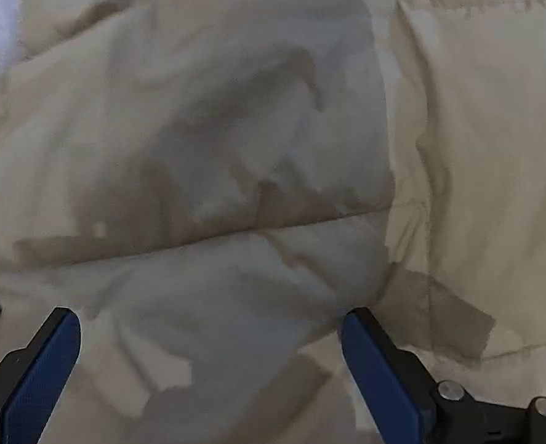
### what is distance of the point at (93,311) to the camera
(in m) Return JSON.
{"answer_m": 0.128}

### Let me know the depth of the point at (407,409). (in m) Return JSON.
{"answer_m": 0.073}

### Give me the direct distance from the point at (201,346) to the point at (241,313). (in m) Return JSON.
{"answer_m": 0.018}

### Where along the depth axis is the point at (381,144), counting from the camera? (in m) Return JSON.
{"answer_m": 0.113}

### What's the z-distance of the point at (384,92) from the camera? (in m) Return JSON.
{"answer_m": 0.113}

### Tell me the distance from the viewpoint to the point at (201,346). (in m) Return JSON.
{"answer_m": 0.120}

